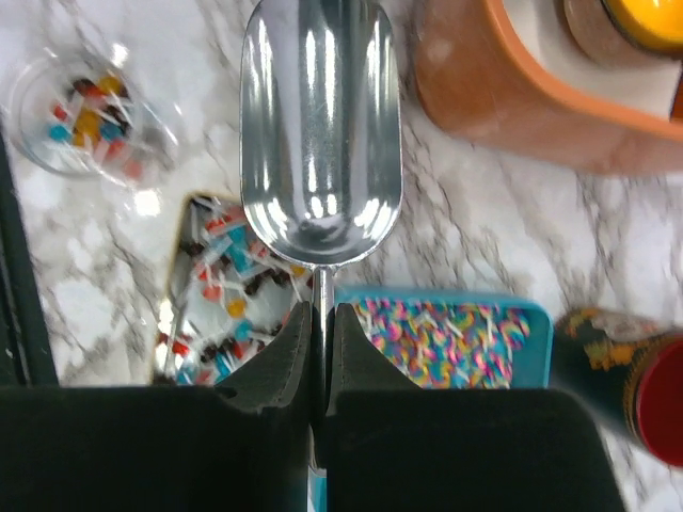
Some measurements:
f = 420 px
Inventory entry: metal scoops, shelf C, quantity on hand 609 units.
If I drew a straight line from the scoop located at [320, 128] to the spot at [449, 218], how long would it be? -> The straight-line distance between the scoop located at [320, 128] and the spot at [449, 218] is 26.3 cm.
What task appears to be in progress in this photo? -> Scooping small, colourful items
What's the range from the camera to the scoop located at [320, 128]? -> The camera is separated from the scoop located at [320, 128] by 13.4 cm.
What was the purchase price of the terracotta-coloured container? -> The price of the container cannot be determined from the photo.
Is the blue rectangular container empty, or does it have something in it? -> It has many small, multicoloured pieces in it.
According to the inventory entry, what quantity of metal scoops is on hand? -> 609 units
